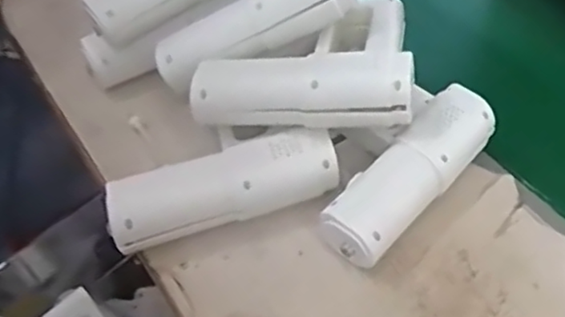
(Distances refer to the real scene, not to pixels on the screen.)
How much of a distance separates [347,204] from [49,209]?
65.4 cm

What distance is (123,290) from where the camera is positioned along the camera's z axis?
123.3 cm

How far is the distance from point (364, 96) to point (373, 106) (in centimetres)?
1.3

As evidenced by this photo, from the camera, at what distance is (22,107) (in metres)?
0.978

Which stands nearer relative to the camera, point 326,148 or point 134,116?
point 326,148

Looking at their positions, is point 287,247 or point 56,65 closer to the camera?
point 287,247

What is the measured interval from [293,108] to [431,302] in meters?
0.216

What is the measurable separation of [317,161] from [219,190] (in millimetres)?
94

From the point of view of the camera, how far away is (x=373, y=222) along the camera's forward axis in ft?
1.859

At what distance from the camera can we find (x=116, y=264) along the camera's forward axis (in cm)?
120.3

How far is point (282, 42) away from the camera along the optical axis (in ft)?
2.169

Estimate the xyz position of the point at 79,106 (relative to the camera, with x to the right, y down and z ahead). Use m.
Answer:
(-0.218, -0.058, 0.734)

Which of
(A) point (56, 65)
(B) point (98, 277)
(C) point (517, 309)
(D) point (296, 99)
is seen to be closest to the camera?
(C) point (517, 309)

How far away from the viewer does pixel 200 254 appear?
2.016ft

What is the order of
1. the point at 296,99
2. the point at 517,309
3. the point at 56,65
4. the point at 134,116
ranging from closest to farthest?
the point at 517,309
the point at 296,99
the point at 134,116
the point at 56,65

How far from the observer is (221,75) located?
623mm

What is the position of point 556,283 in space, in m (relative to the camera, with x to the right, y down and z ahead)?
(0.245, 0.113, 0.553)

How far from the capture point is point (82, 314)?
87.3cm

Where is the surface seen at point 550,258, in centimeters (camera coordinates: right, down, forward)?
(24.7, 9.3, 56.8)

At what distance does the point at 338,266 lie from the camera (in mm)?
584

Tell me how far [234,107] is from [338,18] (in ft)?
0.482

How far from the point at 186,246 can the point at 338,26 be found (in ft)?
0.887
